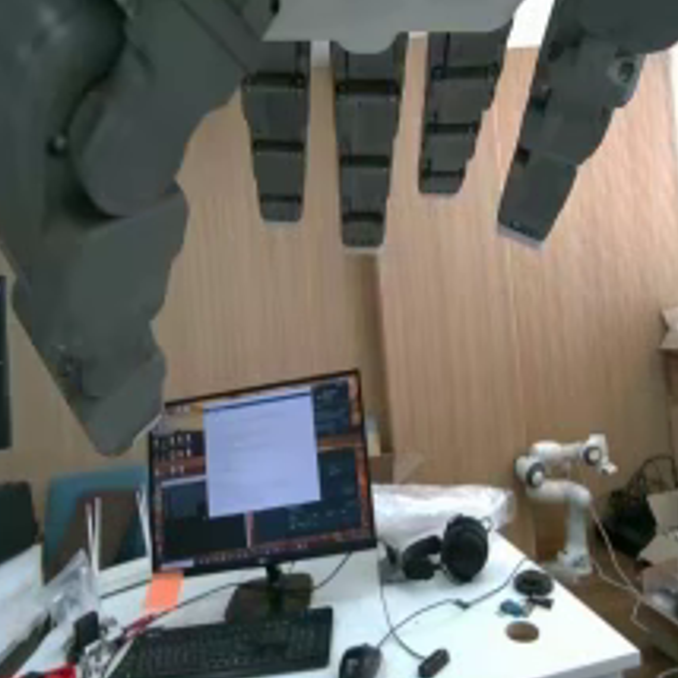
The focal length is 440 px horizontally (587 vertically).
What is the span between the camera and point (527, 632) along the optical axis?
0.793 m

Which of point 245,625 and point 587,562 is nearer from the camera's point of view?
point 245,625

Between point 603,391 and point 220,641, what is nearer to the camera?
point 220,641

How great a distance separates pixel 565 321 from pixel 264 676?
8.187 ft

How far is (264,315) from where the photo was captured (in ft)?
8.638

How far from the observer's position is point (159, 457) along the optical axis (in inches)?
42.02

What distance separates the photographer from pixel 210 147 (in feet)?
8.647

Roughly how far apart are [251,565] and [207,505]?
15.2 cm

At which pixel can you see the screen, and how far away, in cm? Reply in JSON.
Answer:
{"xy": [264, 451], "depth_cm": 105.0}

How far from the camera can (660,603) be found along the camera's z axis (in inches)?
70.75

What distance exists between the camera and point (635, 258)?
2.773 meters

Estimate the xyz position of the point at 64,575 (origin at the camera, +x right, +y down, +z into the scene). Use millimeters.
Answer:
(-647, 420, 1014)

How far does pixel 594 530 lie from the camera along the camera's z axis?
2.769 meters

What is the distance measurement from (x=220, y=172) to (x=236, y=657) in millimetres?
2239

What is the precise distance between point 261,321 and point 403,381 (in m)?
0.892

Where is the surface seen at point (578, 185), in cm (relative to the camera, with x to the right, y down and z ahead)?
(151.3, -73.4, 273.0)

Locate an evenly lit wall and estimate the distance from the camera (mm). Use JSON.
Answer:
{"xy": [454, 340], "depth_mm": 2555}

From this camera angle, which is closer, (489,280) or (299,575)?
(299,575)

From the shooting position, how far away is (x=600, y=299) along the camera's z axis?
8.935 feet
